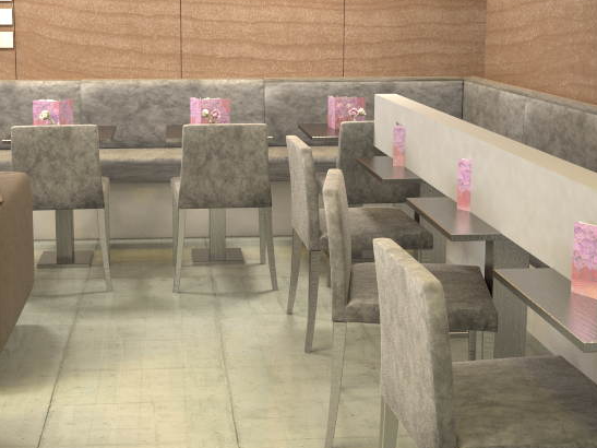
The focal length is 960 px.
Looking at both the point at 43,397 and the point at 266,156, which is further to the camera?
the point at 266,156

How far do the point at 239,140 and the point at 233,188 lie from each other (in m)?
0.22

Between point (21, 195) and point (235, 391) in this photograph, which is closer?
point (235, 391)

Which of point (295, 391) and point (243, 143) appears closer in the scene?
point (295, 391)

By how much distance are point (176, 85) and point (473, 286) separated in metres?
2.97

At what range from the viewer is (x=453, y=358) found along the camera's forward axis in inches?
143

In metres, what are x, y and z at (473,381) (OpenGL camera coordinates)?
(0.38, -0.34, -2.18)

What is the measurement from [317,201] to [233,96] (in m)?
2.09

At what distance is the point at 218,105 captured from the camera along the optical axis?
4787 millimetres

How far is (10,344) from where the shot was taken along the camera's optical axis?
3659mm

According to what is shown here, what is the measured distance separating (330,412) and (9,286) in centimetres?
120

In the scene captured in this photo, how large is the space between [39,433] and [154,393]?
1.44 feet

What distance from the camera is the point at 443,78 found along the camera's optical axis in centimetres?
567

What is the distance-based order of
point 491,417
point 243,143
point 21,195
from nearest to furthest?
point 491,417
point 21,195
point 243,143

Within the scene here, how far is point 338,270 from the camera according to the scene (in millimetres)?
2792

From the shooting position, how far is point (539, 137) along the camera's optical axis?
456cm

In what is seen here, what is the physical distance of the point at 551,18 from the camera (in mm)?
4819

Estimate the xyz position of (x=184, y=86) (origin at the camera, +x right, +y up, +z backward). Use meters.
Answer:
(-0.65, 0.78, -5.45)

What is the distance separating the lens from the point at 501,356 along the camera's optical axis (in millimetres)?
3042

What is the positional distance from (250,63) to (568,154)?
6.91 feet

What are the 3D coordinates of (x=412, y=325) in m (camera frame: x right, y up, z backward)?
(0.23, -0.20, -1.99)

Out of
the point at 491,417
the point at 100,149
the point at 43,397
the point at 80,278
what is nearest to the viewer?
the point at 491,417

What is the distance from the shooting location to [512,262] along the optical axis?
2977 millimetres
